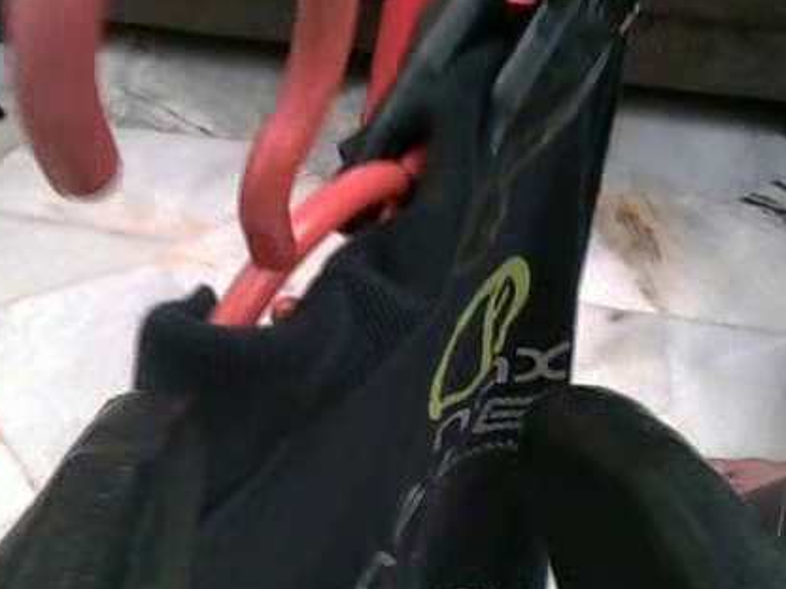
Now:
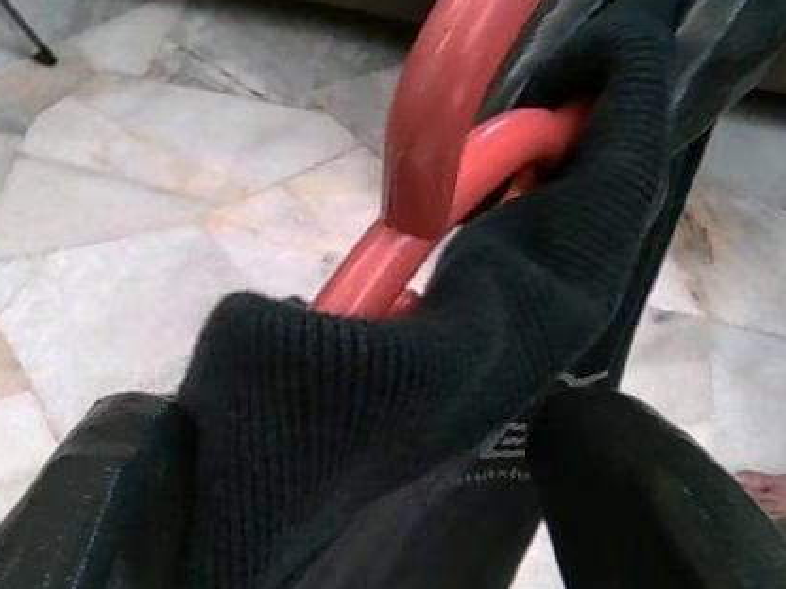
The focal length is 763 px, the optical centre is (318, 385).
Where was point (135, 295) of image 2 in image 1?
[99, 338]
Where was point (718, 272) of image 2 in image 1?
[667, 269]
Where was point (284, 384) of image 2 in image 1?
moved
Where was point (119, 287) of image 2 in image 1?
[83, 332]
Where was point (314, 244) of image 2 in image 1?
hidden
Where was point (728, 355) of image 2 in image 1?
[683, 348]
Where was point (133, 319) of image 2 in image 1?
[99, 362]
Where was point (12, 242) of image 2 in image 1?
out of view
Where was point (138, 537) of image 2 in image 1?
on the gripper
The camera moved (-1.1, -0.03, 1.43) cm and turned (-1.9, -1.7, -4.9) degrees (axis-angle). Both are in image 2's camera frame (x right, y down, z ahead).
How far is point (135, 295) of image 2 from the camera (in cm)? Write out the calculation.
In image 1: (99, 338)
Lens distortion: small
Without the rotation = (99, 338) rotated by (1.9, 1.7, 4.9) degrees = (129, 296)
Disparity in x = 129 - 135 = -6 px, too small to triangulate
Depth ≈ 103.6 cm
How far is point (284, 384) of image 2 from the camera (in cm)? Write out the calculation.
In image 1: it moved, so can't triangulate
Depth ≈ 7.4 cm
